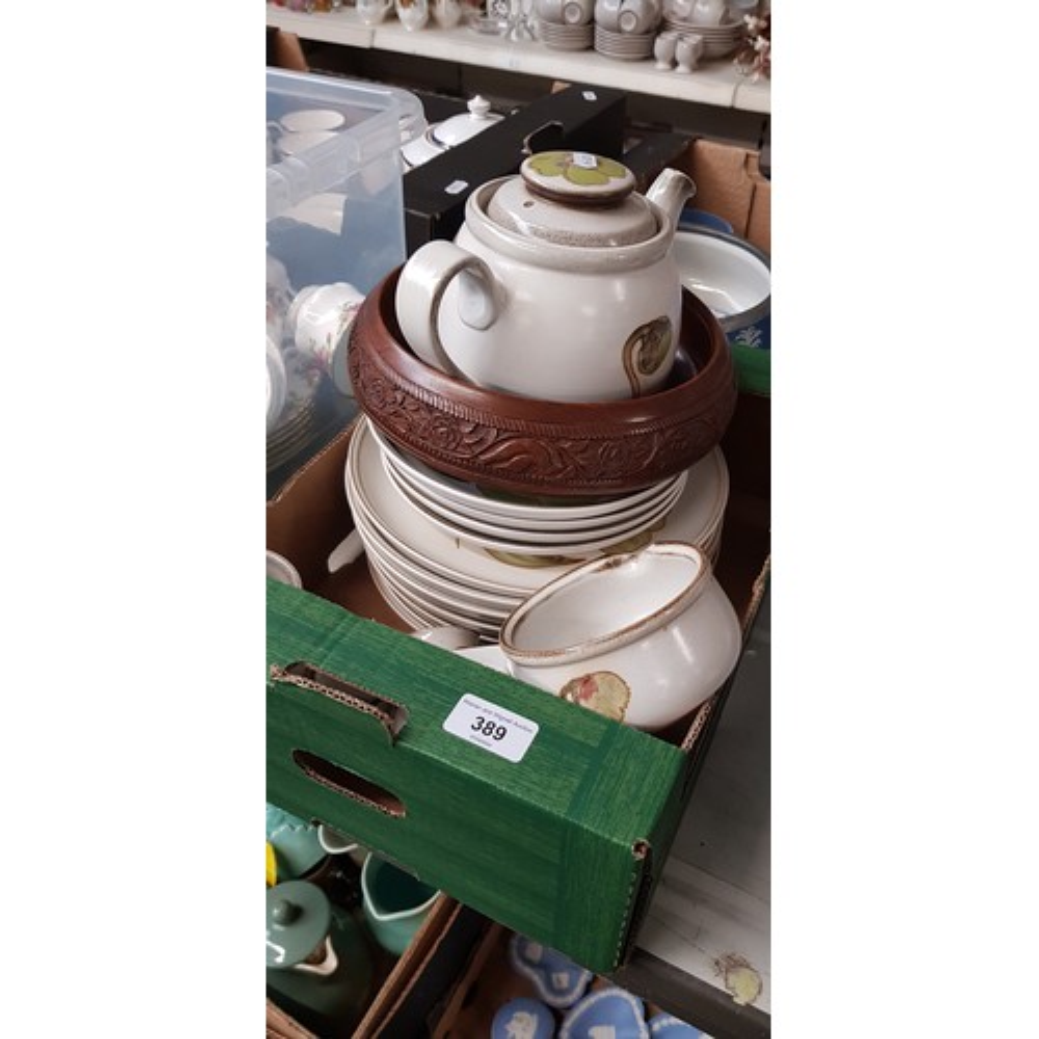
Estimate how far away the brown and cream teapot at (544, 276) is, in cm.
54.0
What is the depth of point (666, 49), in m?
1.890
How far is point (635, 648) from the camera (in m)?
0.500
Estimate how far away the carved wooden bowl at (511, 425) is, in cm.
54.7
